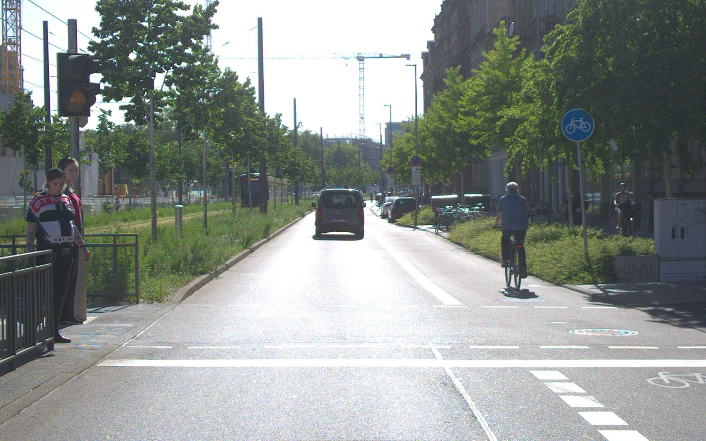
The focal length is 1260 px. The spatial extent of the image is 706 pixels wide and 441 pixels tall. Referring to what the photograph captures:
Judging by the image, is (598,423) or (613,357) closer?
(598,423)

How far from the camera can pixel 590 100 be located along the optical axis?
23372 millimetres

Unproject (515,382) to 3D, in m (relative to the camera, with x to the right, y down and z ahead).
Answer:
(1.37, 1.37, 10.44)

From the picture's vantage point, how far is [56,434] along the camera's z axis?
8.00 meters

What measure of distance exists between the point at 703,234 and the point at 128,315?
1114 cm

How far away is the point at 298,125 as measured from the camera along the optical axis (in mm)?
74187

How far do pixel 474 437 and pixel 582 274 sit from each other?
14.9 m

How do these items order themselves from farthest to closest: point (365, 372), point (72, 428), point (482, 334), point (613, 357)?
point (482, 334), point (613, 357), point (365, 372), point (72, 428)

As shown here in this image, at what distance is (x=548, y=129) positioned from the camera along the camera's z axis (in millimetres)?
35118

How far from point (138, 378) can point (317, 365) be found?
5.41ft

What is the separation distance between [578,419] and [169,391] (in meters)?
3.20

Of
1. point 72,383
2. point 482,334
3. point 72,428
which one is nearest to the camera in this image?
point 72,428

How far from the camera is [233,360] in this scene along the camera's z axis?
11.6 m

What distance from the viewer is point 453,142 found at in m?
64.8

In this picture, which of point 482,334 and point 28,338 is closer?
point 28,338

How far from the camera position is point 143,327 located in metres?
14.5

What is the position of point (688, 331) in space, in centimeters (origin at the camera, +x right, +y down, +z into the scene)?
(391, 132, 1456)

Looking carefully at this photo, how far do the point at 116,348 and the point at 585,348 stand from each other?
15.4ft

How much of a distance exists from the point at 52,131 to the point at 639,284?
37265 mm

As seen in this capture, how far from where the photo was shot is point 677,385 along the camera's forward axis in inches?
400

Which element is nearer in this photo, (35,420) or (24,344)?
(35,420)

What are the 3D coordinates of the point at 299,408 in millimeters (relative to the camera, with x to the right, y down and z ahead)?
(-370, 1375, 9064)

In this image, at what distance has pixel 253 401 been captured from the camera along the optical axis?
946 cm
